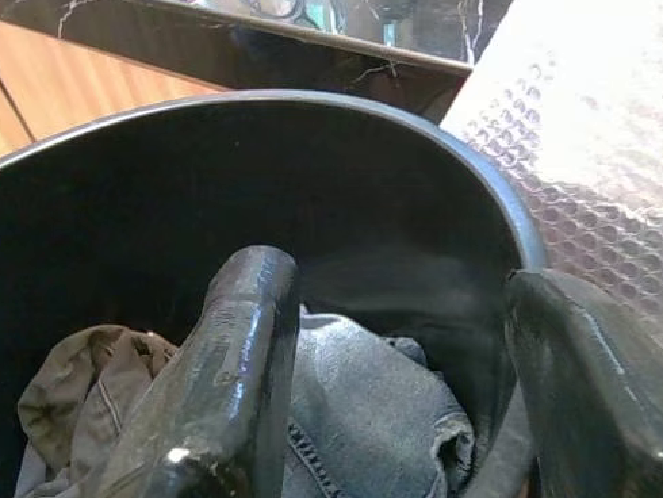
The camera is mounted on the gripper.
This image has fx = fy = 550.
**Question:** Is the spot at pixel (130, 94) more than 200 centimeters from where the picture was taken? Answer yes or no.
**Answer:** No

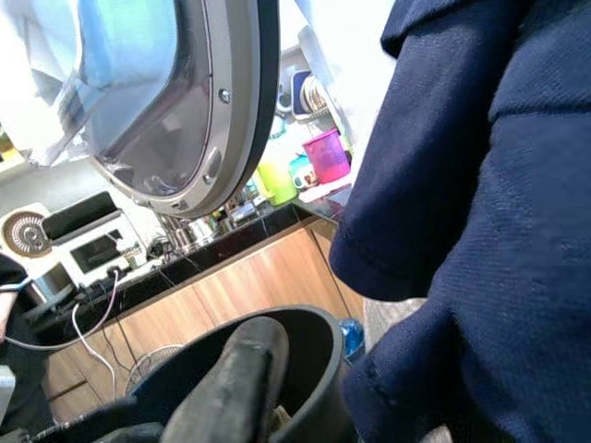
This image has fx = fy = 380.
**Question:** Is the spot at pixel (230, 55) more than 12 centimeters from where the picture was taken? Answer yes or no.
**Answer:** Yes

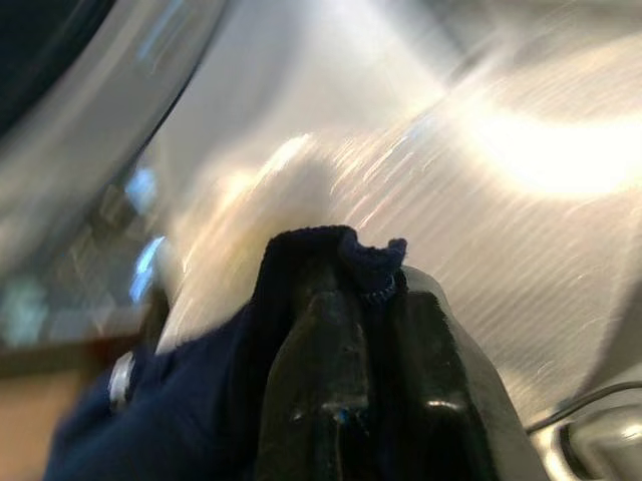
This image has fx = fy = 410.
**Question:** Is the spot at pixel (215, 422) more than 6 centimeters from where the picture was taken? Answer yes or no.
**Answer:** Yes

